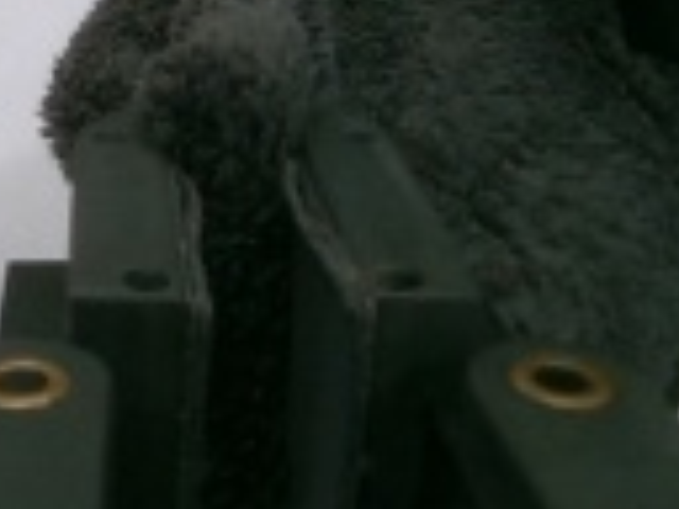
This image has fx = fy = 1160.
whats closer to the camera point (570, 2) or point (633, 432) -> point (633, 432)
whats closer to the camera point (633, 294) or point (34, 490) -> point (34, 490)
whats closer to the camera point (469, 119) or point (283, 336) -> point (283, 336)
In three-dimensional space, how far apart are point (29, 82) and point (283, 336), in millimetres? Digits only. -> 348
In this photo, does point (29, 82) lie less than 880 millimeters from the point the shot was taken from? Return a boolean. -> true
